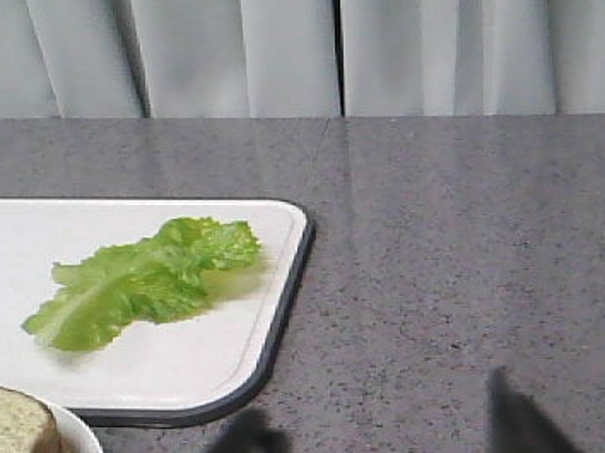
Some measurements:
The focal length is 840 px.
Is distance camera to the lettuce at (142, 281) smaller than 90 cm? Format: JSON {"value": true}
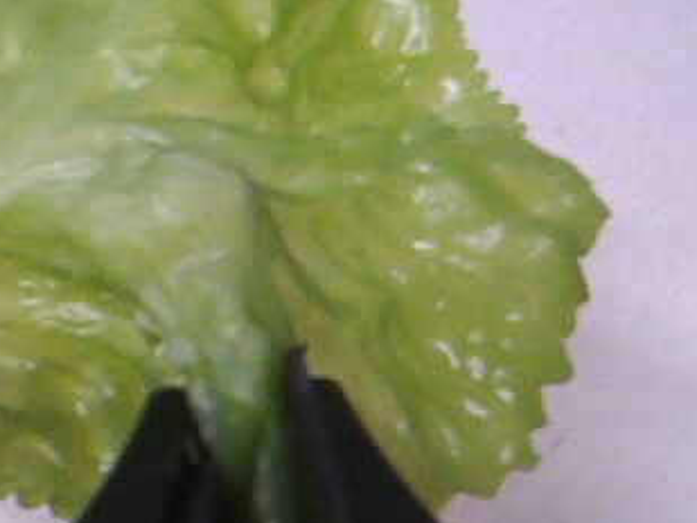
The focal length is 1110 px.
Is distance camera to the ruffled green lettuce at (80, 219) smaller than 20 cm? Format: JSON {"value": true}
